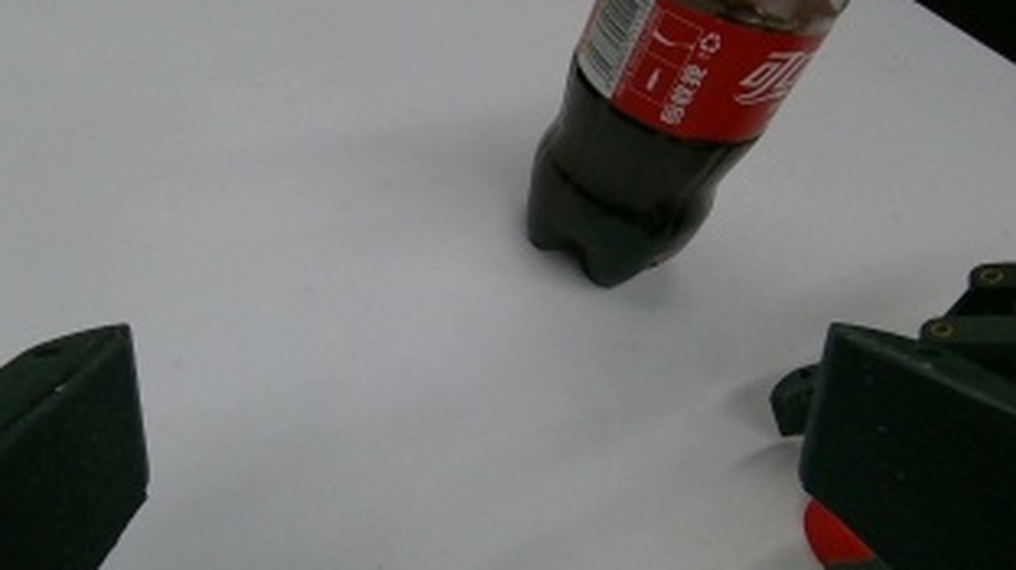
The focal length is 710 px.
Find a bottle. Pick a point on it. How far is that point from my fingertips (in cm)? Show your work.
Where the fingertips would meet: at (490, 358), depth ≈ 11.2 cm
Bottle: at (708, 27), depth ≈ 17.6 cm
Forward = object depth - fingertip depth = 17.6 - 11.2 = 6.4 cm
Right of the fingertips ≈ 6.1 cm
Down from the fingertips ≈ -8.2 cm
Straight-line distance = √(forward² + right² + down²) = √(6.4² + 6.1² + (-8.2)²) = 12.1 cm
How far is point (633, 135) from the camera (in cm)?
20.2
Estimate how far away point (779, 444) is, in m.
0.221
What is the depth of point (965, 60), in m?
0.439
